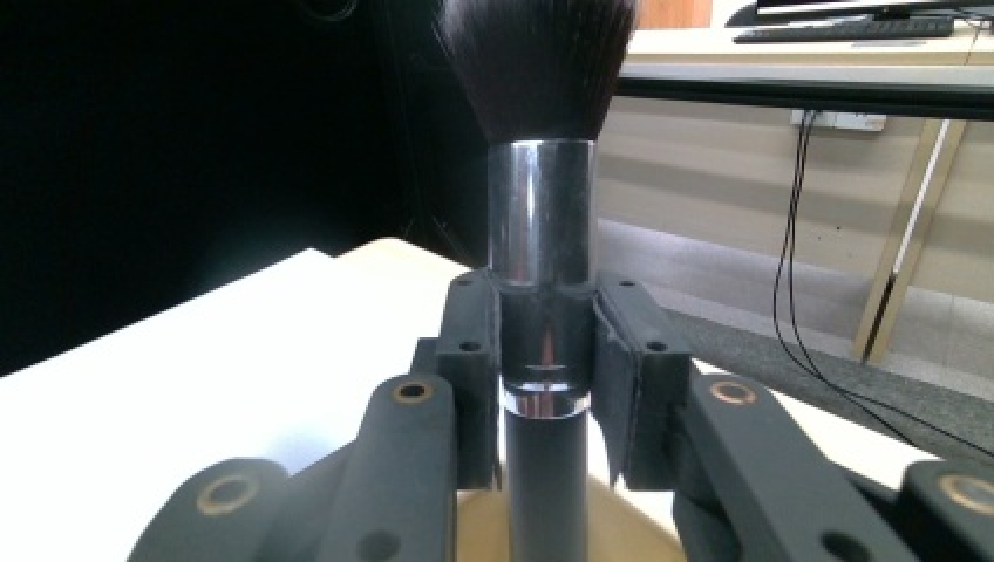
the silver ferrule located at (540, 169) breadth - 1.8 cm
physical length of the silver ferrule located at (540, 169) - 5.2 cm
viewer distance to the silver ferrule located at (540, 169) - 8.8 cm
